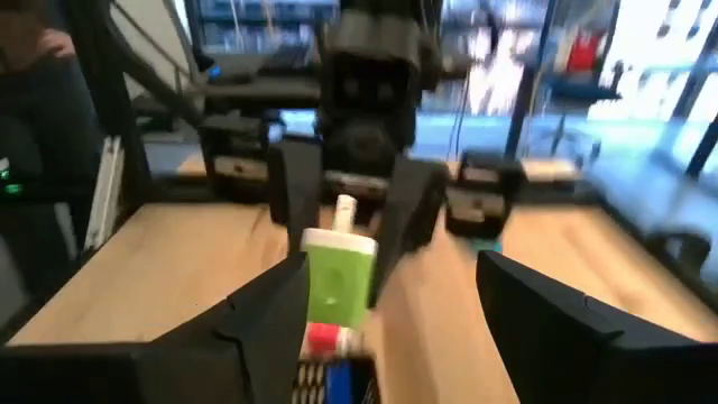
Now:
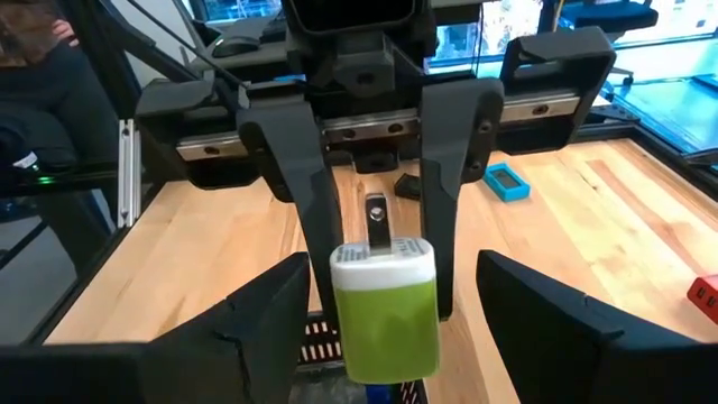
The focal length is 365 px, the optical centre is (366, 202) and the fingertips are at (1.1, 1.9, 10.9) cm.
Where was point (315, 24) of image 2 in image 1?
[340, 104]
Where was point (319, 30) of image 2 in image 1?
[340, 108]
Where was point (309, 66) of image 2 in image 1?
[326, 131]
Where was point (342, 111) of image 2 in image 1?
[341, 166]
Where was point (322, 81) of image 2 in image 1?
[334, 142]
